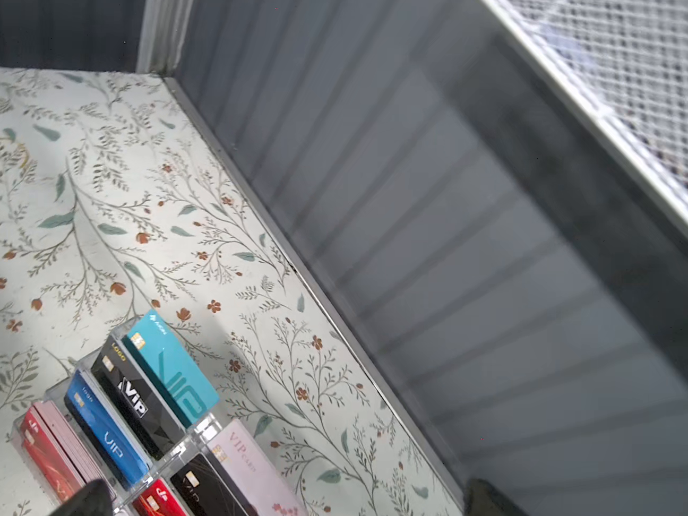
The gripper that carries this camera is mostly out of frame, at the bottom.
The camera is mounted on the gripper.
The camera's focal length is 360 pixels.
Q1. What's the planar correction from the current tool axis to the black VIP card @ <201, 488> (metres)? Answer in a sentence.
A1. Aligning the claw with the black VIP card @ <201, 488> in the gripper frame takes 0.065 metres left and 0.155 metres down.

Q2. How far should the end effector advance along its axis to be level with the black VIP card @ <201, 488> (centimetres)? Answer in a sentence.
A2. In the pointing direction, the distance still to close between the jaws and the black VIP card @ <201, 488> is 11.9 centimetres.

